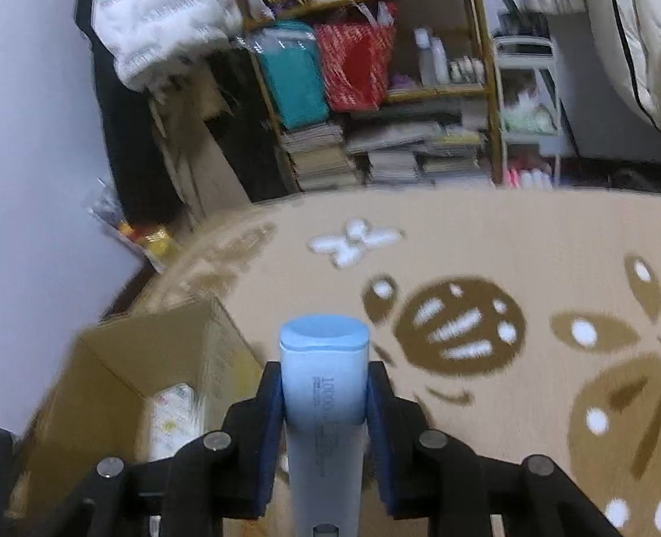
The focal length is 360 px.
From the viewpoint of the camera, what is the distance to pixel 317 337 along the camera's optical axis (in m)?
0.11

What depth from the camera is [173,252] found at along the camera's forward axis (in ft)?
3.76

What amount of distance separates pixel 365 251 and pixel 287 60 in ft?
2.42

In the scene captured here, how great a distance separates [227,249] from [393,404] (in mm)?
461

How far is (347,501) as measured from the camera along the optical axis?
0.364 feet

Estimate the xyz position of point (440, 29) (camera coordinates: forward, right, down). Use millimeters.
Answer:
(961, 365, -795)

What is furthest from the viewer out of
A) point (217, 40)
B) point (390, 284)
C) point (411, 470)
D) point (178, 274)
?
point (217, 40)

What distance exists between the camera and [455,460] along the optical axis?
6.9 centimetres

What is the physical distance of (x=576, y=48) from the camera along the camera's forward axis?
85.8 centimetres

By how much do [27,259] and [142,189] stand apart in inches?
17.31

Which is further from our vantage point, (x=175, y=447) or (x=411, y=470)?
(x=175, y=447)

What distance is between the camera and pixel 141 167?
3.082 ft

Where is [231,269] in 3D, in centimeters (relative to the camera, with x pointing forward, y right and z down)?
(46.8, -13.2, 0.0)

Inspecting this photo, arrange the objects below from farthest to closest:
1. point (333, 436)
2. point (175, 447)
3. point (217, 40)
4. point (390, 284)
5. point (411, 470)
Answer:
1. point (217, 40)
2. point (390, 284)
3. point (175, 447)
4. point (333, 436)
5. point (411, 470)

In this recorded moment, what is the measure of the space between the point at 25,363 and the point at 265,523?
1.08 meters

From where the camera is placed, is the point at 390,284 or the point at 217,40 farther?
the point at 217,40

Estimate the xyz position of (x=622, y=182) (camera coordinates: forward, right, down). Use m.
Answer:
(0.994, 1.105, -0.334)

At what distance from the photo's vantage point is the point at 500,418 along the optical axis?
22.8cm

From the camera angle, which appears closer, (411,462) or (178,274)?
(411,462)

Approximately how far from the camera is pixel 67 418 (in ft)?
0.65

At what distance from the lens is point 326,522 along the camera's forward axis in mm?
111

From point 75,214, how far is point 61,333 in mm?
396

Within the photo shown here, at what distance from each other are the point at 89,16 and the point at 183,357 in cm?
102.3
